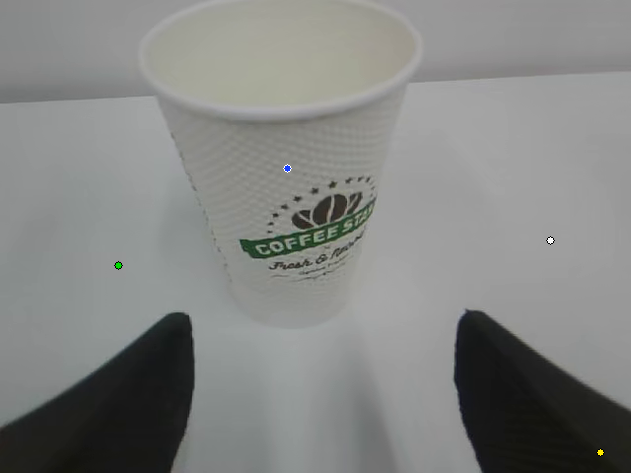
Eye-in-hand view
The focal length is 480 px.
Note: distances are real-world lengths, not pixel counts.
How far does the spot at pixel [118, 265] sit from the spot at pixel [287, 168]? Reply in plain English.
The estimated distance from the spot at pixel [118, 265] to the spot at pixel [287, 168] is 13.9 centimeters.
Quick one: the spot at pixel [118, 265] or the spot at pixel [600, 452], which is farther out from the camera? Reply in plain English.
For the spot at pixel [600, 452] versus the spot at pixel [118, 265], the deeper object is the spot at pixel [118, 265].
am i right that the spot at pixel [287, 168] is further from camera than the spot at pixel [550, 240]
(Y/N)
N
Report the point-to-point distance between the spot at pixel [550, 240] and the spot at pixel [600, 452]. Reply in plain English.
The spot at pixel [600, 452] lies at a distance from the spot at pixel [550, 240] of about 20.8 centimeters.
